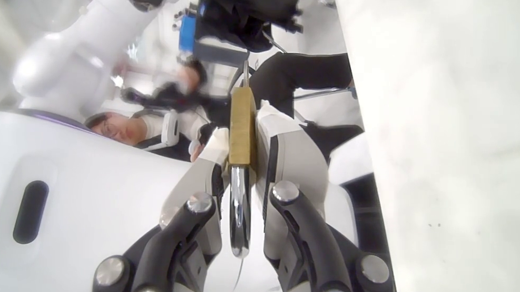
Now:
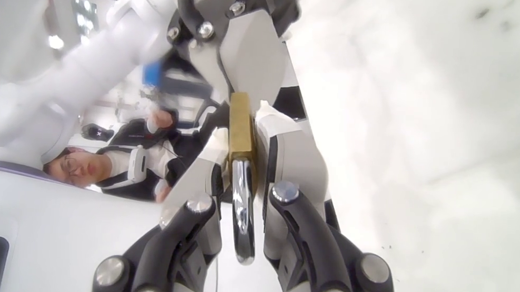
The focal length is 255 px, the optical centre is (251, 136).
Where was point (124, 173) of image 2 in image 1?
[158, 136]
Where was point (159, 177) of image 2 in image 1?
[191, 140]
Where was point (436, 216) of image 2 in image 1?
[502, 194]
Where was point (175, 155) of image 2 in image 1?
[207, 121]
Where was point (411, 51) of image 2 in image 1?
[491, 1]
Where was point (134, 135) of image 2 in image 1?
[167, 99]
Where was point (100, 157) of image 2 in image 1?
[136, 121]
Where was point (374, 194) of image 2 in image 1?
[425, 167]
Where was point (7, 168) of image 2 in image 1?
[49, 117]
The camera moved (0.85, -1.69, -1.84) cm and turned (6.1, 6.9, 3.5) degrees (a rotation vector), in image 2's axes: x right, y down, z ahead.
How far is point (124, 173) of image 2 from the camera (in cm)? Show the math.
In image 1: (158, 136)
Lens distortion: small
Corrected for the turn = (158, 136) rotated by (-6.1, -6.9, -3.5) degrees = (122, 171)
Disparity in x = 122 − 124 = -2 px, too small to triangulate
Depth by eye ≈ 107.3 cm
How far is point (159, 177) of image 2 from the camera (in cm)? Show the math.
In image 1: (191, 140)
Lens distortion: small
Corrected for the turn = (191, 140) rotated by (-6.1, -6.9, -3.5) degrees = (158, 173)
Disparity in y = 173 − 177 = -4 px, too small to triangulate
Depth by eye ≈ 111.1 cm
